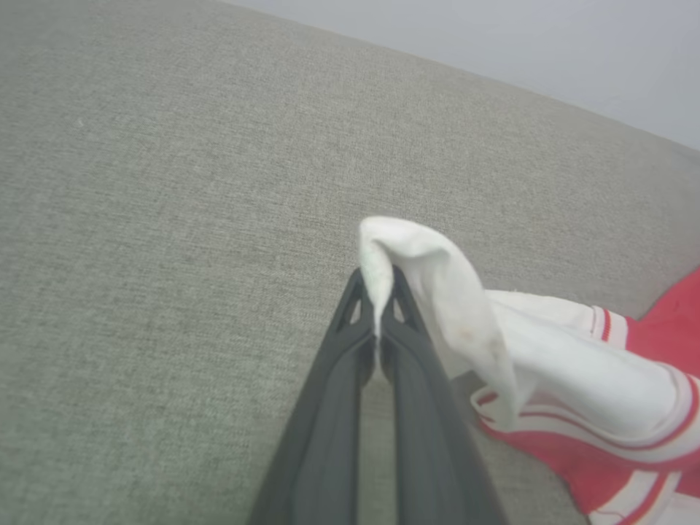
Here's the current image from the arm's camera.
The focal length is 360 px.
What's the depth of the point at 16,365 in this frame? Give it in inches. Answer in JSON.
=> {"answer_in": 5.0}
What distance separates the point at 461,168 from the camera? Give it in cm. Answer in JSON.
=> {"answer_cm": 23.0}
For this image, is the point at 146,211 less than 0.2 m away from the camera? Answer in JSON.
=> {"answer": true}
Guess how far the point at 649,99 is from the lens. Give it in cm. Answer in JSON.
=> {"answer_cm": 51.4}
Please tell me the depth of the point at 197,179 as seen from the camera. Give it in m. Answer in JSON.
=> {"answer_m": 0.184}
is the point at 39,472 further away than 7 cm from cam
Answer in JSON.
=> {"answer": true}
